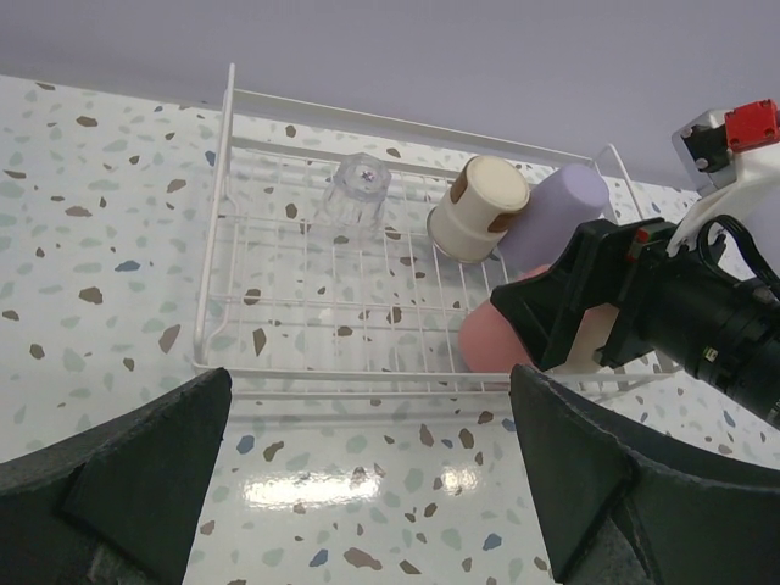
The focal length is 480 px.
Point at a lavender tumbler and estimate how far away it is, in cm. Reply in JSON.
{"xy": [573, 195], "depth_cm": 42.9}
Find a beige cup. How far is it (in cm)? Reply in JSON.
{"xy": [489, 194], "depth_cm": 42.2}
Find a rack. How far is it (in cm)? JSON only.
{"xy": [345, 316], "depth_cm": 46.7}
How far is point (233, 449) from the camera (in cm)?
37.6
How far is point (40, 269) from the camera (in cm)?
39.5
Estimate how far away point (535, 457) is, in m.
0.12
